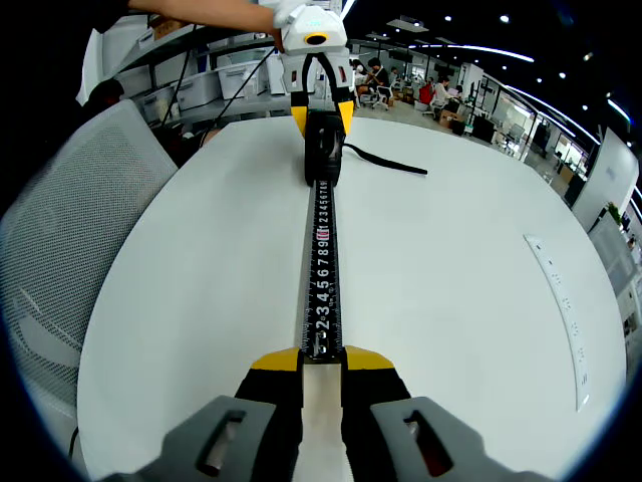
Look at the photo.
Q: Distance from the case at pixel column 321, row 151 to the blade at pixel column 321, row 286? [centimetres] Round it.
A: My estimate is 16 centimetres.
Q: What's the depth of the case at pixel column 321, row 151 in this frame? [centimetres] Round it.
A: That's 23 centimetres.
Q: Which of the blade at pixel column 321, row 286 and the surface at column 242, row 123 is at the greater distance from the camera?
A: the surface at column 242, row 123
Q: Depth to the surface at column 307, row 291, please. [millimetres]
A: 146 millimetres or so.
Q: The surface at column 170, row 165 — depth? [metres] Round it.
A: The depth is 0.29 metres.
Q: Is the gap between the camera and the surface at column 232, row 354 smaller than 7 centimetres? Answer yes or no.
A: no
